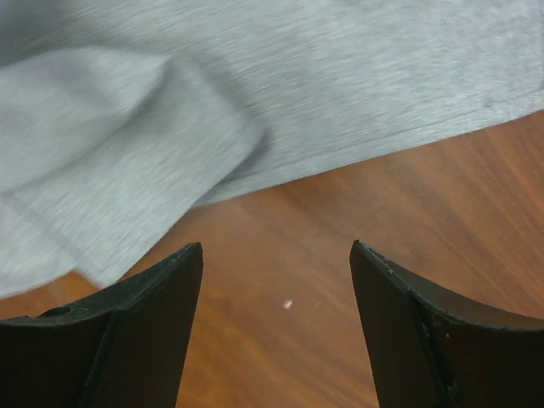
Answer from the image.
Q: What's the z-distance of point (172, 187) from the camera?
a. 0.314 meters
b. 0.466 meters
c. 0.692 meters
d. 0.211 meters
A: d
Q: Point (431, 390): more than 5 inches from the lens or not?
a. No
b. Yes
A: a
